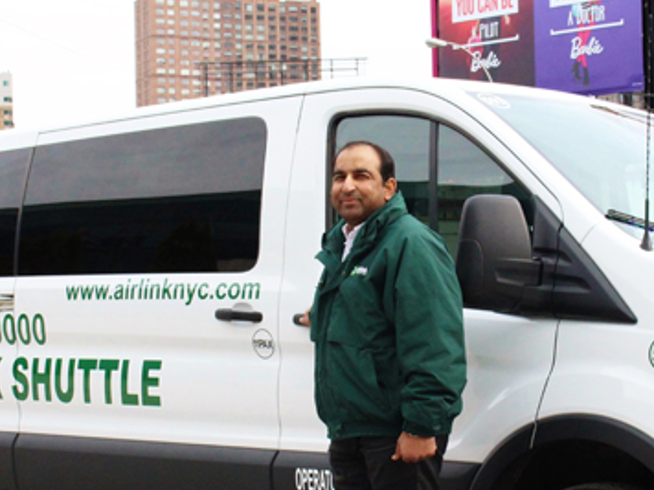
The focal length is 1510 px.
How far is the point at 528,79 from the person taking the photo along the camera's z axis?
3574cm

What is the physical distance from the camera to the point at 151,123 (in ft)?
22.6

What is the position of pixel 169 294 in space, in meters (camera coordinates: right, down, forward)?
(-0.67, 0.21, 6.51)

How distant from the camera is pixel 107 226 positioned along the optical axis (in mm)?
6969

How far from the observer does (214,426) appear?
20.6 feet

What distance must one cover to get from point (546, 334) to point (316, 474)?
45.5 inches

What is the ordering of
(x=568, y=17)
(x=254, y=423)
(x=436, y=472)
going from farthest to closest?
(x=568, y=17) > (x=254, y=423) > (x=436, y=472)

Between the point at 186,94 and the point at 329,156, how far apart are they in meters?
47.0

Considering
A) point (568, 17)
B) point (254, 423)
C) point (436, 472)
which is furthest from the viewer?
point (568, 17)

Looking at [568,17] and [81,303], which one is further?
[568,17]

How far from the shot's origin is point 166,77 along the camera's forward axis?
55.7 metres

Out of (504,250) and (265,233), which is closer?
(504,250)

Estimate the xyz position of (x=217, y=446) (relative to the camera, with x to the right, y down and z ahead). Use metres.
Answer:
(-0.45, 0.84, 6.27)

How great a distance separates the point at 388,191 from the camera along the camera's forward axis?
538 centimetres

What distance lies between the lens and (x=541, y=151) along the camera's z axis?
561 cm

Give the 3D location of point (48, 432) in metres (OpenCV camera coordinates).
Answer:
(-1.28, 0.87, 7.05)

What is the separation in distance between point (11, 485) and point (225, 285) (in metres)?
1.70

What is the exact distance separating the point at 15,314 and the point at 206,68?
159 feet

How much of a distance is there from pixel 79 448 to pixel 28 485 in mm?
445

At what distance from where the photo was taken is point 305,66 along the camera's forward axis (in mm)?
56562

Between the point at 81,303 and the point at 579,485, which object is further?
the point at 81,303

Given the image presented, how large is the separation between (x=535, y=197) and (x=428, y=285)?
0.69 metres

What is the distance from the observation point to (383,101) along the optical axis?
603cm
